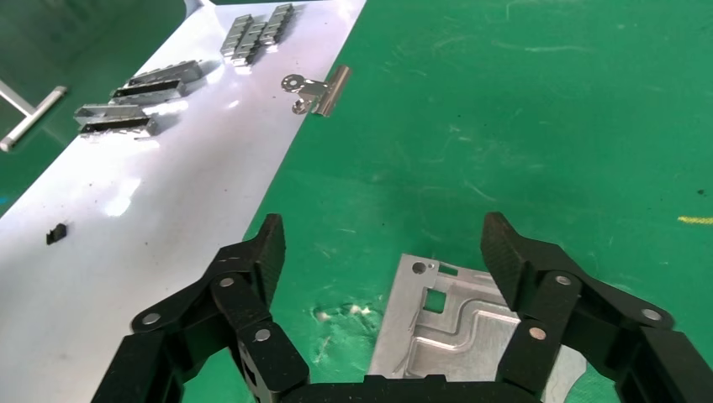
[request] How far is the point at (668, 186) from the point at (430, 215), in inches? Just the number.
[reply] 6.4
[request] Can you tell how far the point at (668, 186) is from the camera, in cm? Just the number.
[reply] 24.7
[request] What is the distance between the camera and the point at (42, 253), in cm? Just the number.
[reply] 46.8
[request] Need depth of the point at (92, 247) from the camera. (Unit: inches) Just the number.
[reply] 18.0
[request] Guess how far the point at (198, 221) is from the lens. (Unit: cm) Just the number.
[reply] 44.9
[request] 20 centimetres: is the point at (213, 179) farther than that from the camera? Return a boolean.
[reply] true
